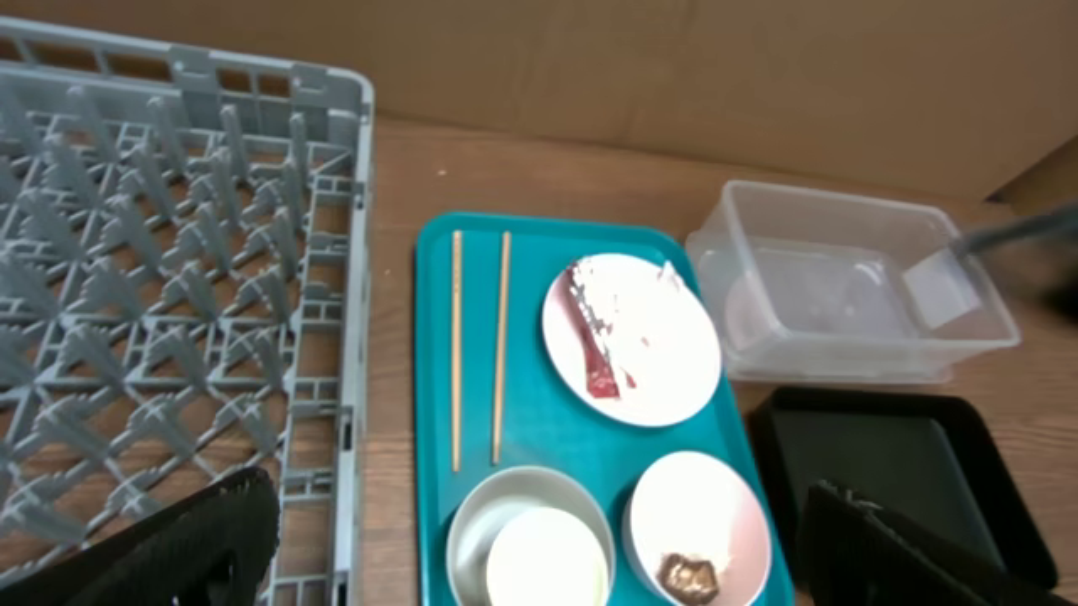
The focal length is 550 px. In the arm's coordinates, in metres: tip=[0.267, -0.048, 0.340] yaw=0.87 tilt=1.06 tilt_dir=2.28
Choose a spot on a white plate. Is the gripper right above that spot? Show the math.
White plate: pixel (667, 401)
Where the gripper would land: below the image
Gap right in the image ~ 0.229 m
Gap up in the image ~ 0.184 m
Image right, in the arm's axes = (cos(yaw), sin(yaw)) = (cos(0.87), sin(0.87)) = (0.645, 0.764)
Image up, in the arm's axes = (-sin(yaw), cos(yaw)) = (-0.764, 0.645)
Move = gap right * image right + gap up * image up = 0.229 * (0.645, 0.764) + 0.184 * (-0.764, 0.645) = (0.007, 0.294) m
Goal = tip + move = (0.267, -0.048) + (0.007, 0.294) = (0.274, 0.246) m
Length of the move = sqrt(0.007**2 + 0.294**2) = 0.294 m
Lined up (within 0.02 m)? 0.294 >= 0.02, so no
